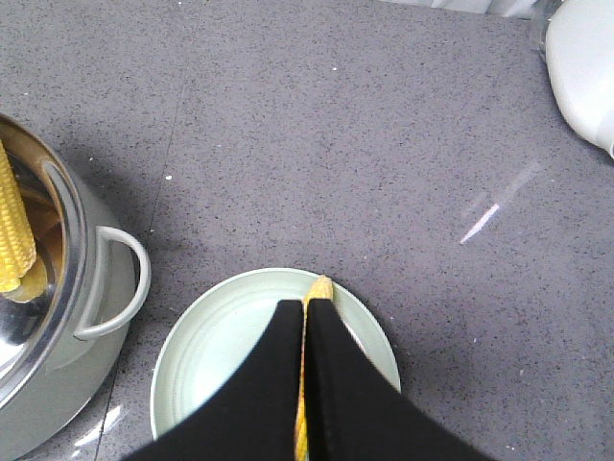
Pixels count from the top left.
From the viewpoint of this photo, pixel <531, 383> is forty-two centimetres away.
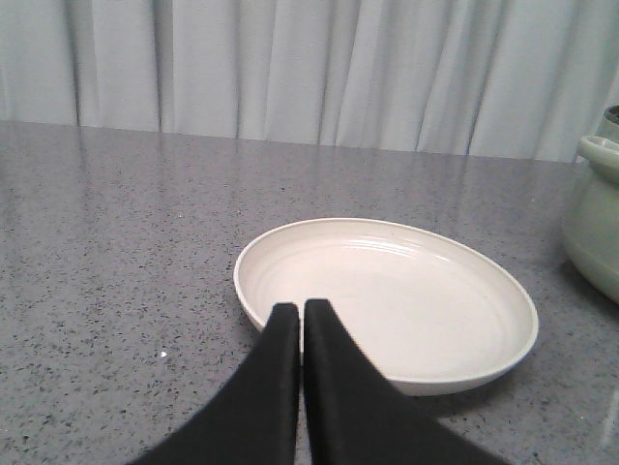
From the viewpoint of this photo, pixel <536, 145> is seventy-eight centimetres away.
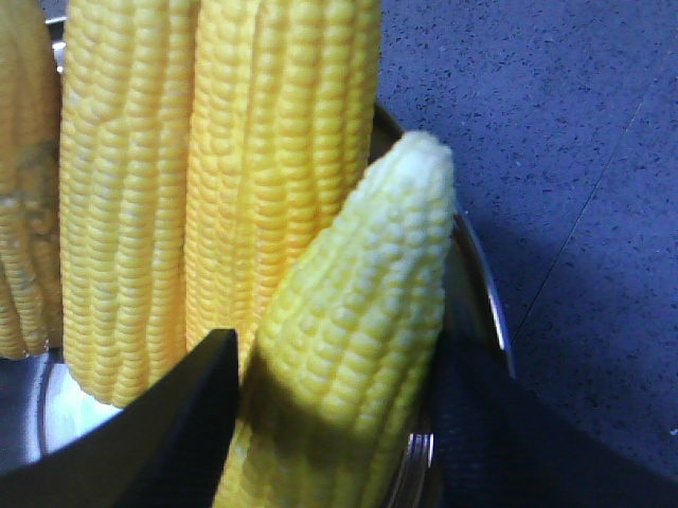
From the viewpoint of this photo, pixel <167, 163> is fourteen centimetres away.
